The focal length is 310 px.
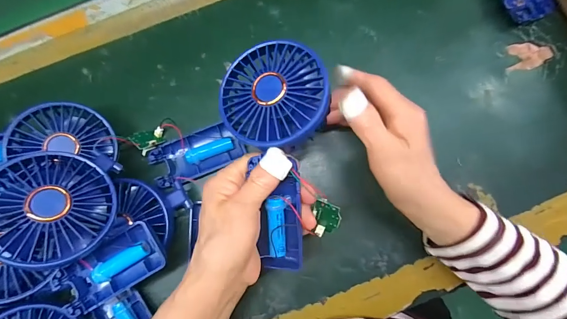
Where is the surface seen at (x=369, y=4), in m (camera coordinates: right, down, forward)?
(0.095, -0.171, 0.347)

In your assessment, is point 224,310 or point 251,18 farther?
point 251,18

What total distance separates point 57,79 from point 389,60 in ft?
1.19

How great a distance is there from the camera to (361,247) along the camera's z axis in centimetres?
31.8

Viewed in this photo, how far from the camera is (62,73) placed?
1.129ft

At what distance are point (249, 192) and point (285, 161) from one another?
3.5 cm

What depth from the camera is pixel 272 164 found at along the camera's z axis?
229mm

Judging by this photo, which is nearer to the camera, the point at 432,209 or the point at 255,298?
the point at 432,209

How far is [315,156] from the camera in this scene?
1.056 ft

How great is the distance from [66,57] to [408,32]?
373mm

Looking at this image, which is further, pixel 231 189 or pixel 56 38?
pixel 56 38

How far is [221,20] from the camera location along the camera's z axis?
351mm

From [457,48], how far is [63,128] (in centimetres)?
39.5

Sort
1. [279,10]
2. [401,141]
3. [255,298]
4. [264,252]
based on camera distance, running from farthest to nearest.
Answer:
[279,10] → [255,298] → [264,252] → [401,141]

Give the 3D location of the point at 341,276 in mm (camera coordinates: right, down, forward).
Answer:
(58, 116, 313)

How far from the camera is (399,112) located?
0.770 ft

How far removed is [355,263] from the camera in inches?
12.42

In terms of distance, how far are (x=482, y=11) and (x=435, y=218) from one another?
0.798ft

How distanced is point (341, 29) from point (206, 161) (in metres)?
0.20

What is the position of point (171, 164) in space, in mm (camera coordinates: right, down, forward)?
(-115, 5, 325)

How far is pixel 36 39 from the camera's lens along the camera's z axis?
13.61 inches

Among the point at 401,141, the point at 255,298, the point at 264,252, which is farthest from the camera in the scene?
the point at 255,298

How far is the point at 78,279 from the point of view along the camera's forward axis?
0.27 m
